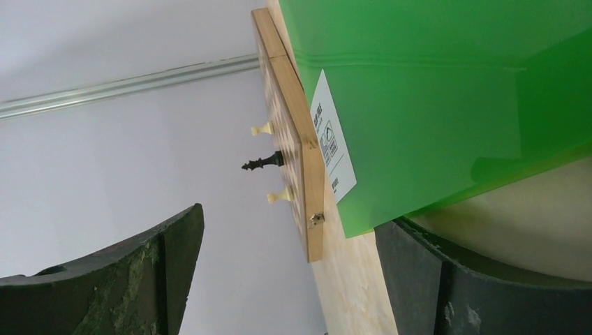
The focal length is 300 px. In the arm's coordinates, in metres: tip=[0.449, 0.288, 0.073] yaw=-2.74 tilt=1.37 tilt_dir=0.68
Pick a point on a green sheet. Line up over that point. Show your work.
Green sheet: at (459, 76)
Spot straight below the gripper: (369, 194)
Error right in the picture ≈ -0.004 m
Error up in the picture ≈ 0.079 m
Picture right, in the arm's axes = (cos(yaw), sin(yaw)) = (cos(-2.74), sin(-2.74)) = (-0.920, -0.391)
Picture up, in the arm's axes = (-sin(yaw), cos(yaw)) = (0.391, -0.920)
Move = error right × picture right + error up × picture up = -0.004 × (-0.920, -0.391) + 0.079 × (0.391, -0.920) = (0.035, -0.071) m
Goal = tip + move = (0.449, 0.288) + (0.035, -0.071) = (0.484, 0.217) m
Distance to move = √(0.035² + (-0.071)²) = 0.079 m
Already lined up (within 0.02 m)? 0.079 ≥ 0.02, so no
